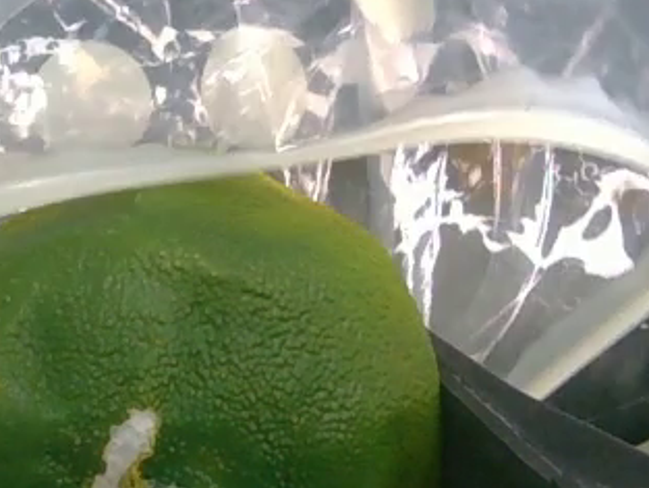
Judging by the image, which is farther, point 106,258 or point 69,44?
point 69,44

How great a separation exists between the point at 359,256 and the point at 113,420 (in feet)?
0.119

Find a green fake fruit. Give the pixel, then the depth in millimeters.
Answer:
(212, 279), 101 millimeters

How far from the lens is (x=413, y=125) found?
221mm

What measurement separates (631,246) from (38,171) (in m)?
0.149

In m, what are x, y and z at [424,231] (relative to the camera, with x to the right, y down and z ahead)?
(0.024, -0.003, 0.230)

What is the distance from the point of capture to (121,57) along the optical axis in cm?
21.3

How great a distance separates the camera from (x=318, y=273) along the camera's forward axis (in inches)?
4.18

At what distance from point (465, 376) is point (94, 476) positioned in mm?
50

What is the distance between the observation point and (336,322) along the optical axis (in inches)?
4.10

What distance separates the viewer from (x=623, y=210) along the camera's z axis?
0.239 m

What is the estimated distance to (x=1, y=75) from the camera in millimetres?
208

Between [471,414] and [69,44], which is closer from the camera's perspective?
[471,414]

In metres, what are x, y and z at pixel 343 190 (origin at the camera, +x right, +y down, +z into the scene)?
(0.004, -0.013, 0.225)

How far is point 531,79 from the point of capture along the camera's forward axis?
232mm

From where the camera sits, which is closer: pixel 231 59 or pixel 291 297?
pixel 291 297

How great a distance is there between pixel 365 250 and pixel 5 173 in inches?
5.00

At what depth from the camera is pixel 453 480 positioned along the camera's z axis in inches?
4.56
